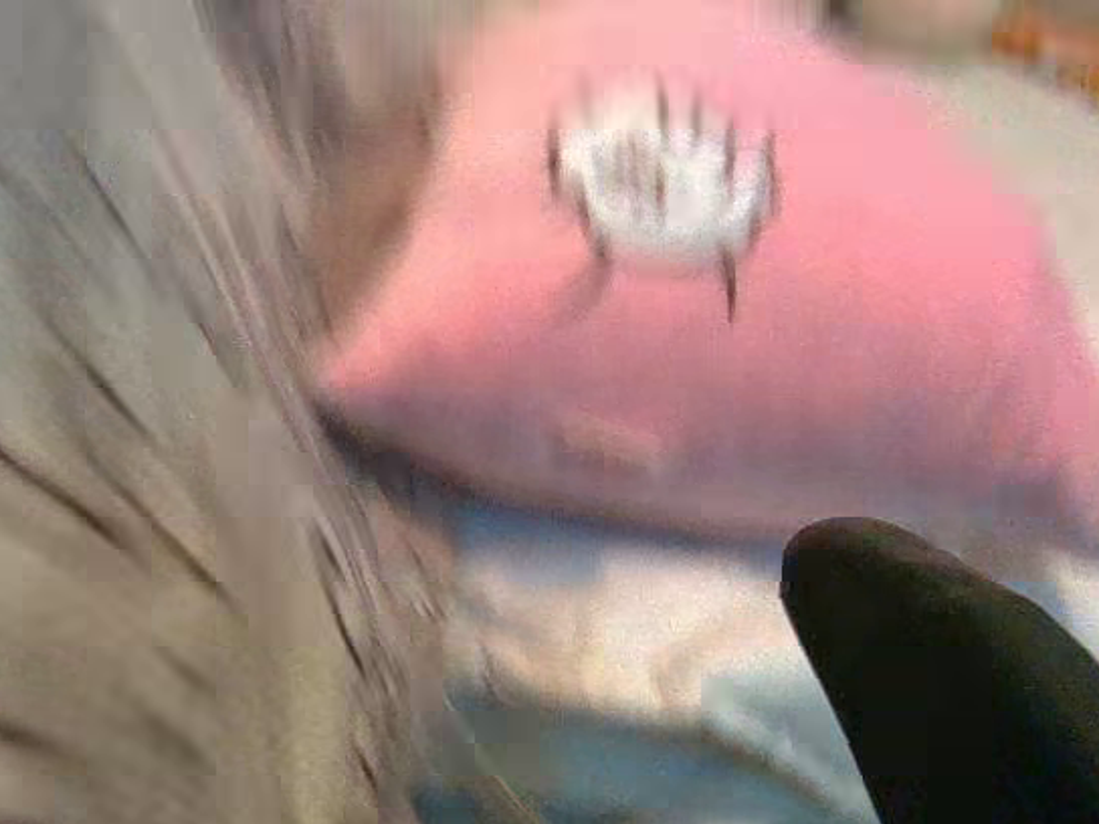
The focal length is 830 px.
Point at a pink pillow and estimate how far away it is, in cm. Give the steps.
Position in the image: (900, 372)
Endpoints: (398, 258), (1058, 277)
Size in the image = sqrt((1058 - 398)^2 + (277 - 258)^2) = 660 px
Physical size ≈ 20.9 cm
Distance from the camera = focal length * physical size / size in the image = 830 * 20.9 / 660 = 26.3 cm
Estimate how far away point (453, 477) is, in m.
0.262
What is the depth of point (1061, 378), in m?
0.253
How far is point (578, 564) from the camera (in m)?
0.276
